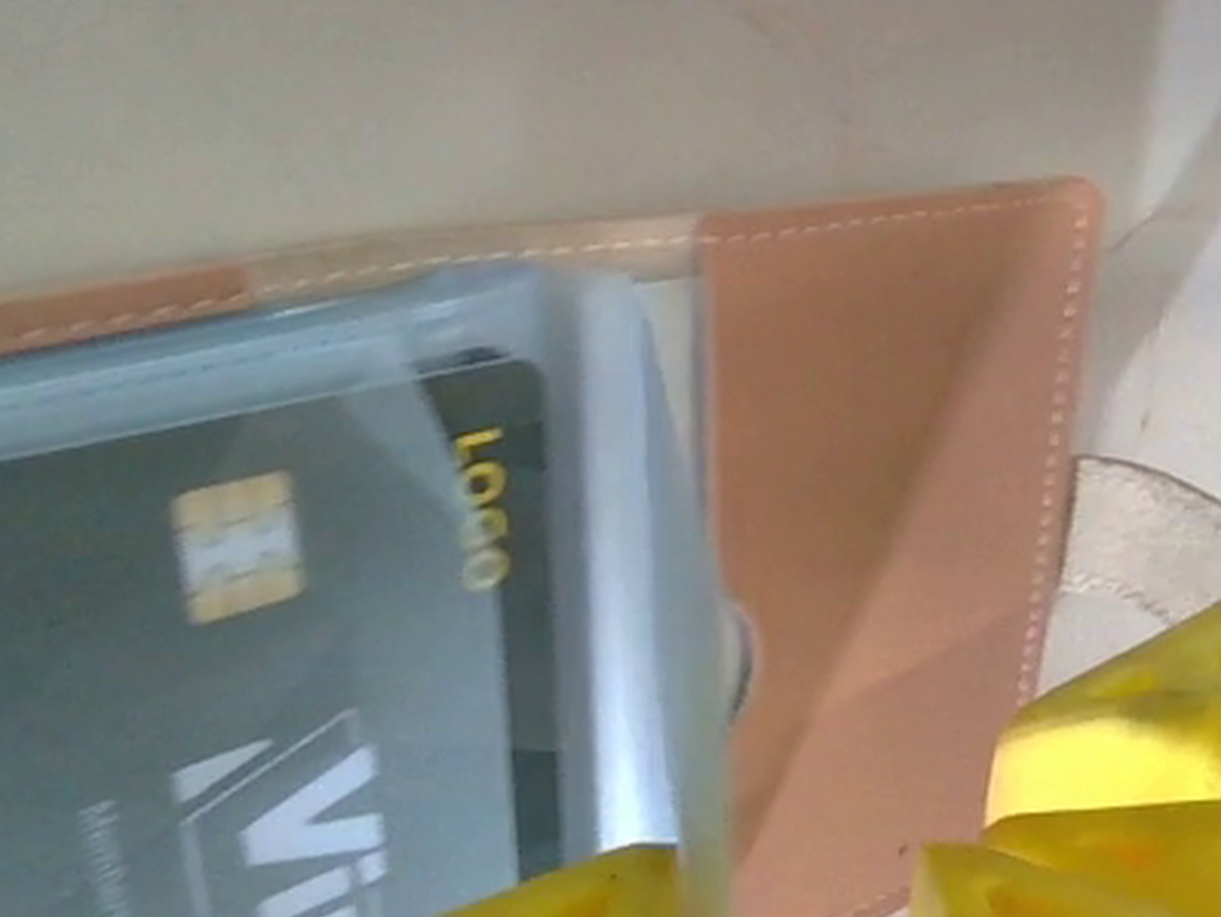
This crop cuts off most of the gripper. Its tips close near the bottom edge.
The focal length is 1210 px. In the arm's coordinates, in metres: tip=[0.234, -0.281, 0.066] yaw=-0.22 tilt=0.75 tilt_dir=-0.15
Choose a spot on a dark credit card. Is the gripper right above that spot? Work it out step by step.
Dark credit card: pixel (253, 700)
Going straight down, the gripper lands at: (546, 710)
Gap right in the image ≈ -0.027 m
Gap up in the image ≈ 0.014 m
Image right, in the arm's axes = (cos(yaw), sin(yaw)) = (cos(-0.22), sin(-0.22)) = (0.976, -0.218)
Image up, in the arm's axes = (-sin(yaw), cos(yaw)) = (0.218, 0.976)
Move = gap right × image right + gap up × image up = -0.027 × (0.976, -0.218) + 0.014 × (0.218, 0.976) = (-0.023, 0.020) m
New position = tip + move = (0.234, -0.281) + (-0.023, 0.020) = (0.211, -0.261) m
Length of the move = √((-0.023)² + 0.020²) = 0.030 m
Lined up (within 0.02 m)? 0.030 ≥ 0.02, so no
